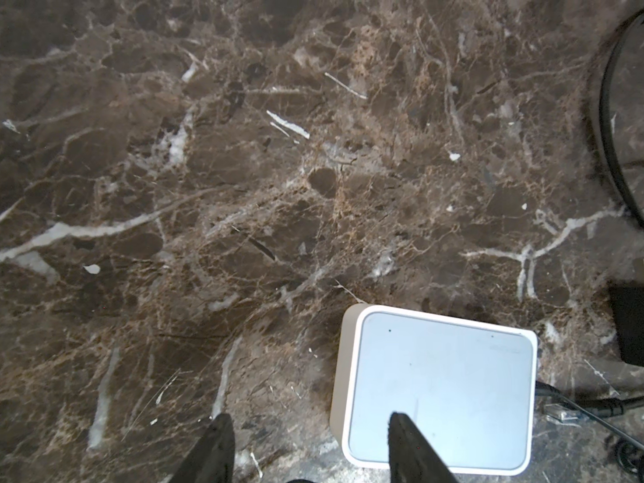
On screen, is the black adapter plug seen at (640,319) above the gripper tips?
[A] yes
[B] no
A

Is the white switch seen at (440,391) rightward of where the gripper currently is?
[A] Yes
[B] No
A

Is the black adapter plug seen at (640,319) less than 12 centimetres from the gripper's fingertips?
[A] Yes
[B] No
B

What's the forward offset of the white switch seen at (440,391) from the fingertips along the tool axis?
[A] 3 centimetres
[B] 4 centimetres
B

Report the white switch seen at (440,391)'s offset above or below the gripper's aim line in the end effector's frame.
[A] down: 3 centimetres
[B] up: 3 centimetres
A

